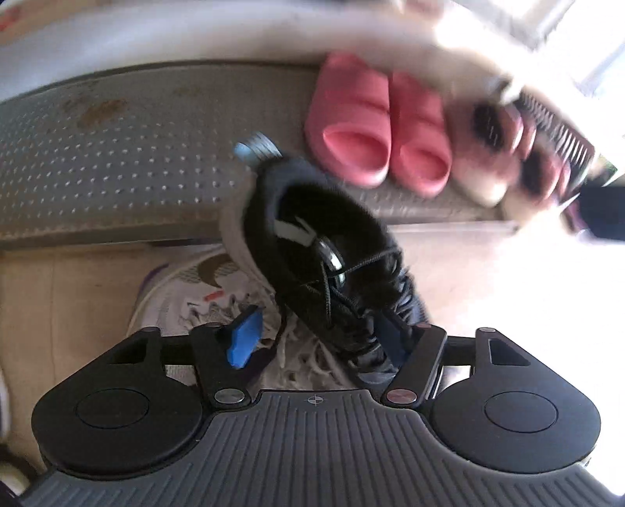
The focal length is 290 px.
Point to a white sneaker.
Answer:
(195, 296)

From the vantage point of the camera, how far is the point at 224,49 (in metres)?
0.349

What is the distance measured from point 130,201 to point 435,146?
0.389m

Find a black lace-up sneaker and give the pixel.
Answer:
(274, 203)

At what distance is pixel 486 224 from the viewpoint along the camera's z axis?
0.426 m

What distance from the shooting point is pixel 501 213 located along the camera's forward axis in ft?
1.405

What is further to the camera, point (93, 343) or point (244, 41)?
point (244, 41)

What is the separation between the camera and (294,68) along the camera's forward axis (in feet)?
1.359

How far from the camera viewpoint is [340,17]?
33.2 centimetres

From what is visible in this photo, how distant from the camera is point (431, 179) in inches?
14.77

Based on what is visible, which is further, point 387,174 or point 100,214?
point 387,174

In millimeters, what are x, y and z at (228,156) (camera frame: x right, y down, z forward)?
(-107, -108, 334)

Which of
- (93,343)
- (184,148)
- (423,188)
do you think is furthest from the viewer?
(423,188)

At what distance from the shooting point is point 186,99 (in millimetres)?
345

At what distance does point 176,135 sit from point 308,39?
242 mm

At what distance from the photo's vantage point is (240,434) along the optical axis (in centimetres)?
5.1

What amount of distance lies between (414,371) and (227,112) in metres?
0.385

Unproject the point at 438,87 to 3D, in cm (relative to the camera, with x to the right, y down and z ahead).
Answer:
(23.5, -30.8, 47.5)

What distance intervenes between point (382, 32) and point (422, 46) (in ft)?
0.271
